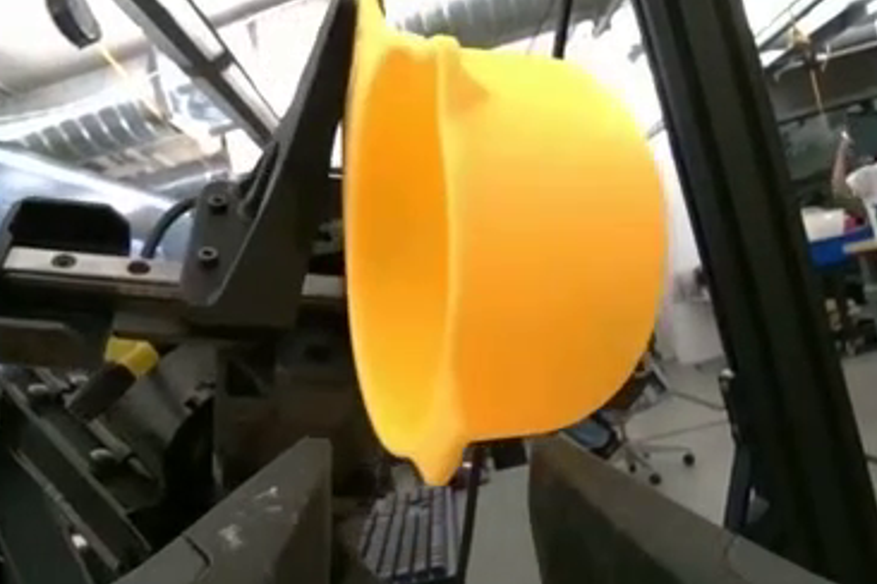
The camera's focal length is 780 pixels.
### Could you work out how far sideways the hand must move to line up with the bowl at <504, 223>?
right 0.5 inches

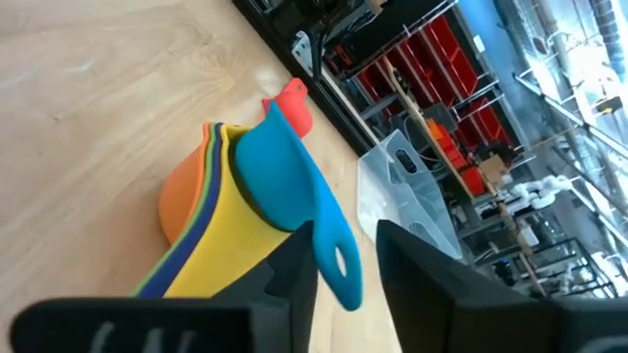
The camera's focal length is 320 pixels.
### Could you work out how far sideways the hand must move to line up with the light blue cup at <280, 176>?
left 1.0 inches

